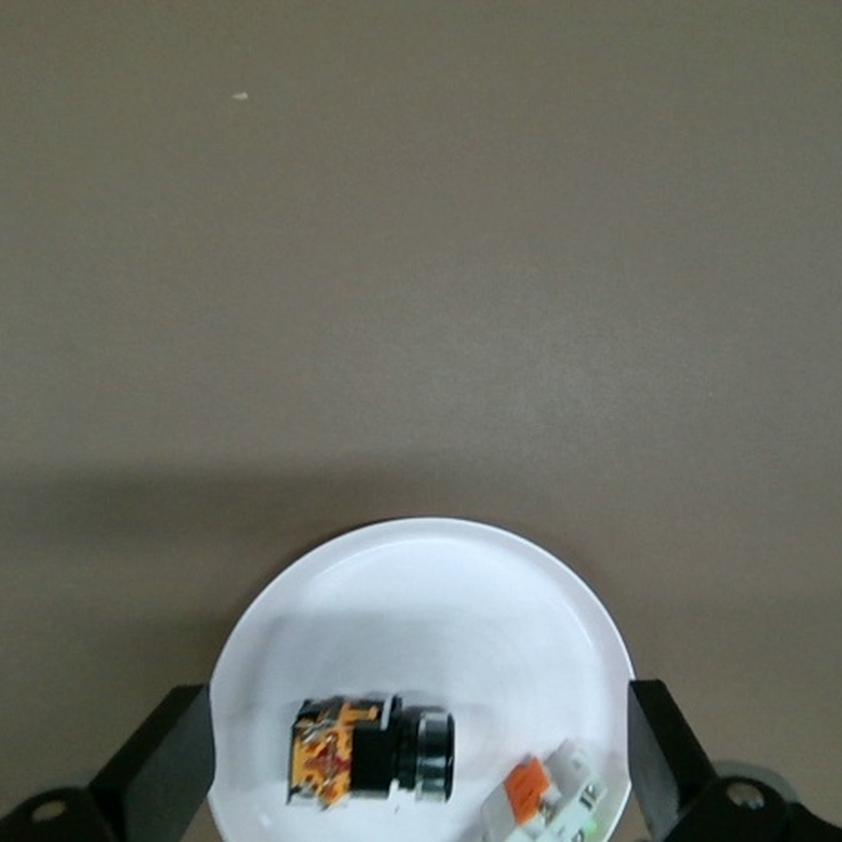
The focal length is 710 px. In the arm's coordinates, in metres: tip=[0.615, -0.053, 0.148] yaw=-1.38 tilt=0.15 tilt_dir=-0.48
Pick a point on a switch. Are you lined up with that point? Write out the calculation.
Switch: pixel (550, 808)
Spot straight below the gripper: (408, 576)
Offset right in the image ≈ 0.056 m
Offset up in the image ≈ -0.094 m
Image right, in the arm's axes = (cos(yaw), sin(yaw)) = (cos(-1.38), sin(-1.38)) = (0.190, -0.982)
Image up, in the arm's axes = (-sin(yaw), cos(yaw)) = (0.982, 0.190)
Move = offset right × image right + offset up × image up = 0.056 × (0.190, -0.982) + (-0.094) × (0.982, 0.190) = (-0.082, -0.073) m
New position = tip + move = (0.615, -0.053) + (-0.082, -0.073) = (0.533, -0.126) m
Distance to move = √((-0.082)² + (-0.073)²) = 0.110 m
Lined up (within 0.02 m)? 0.110 ≥ 0.02, so no
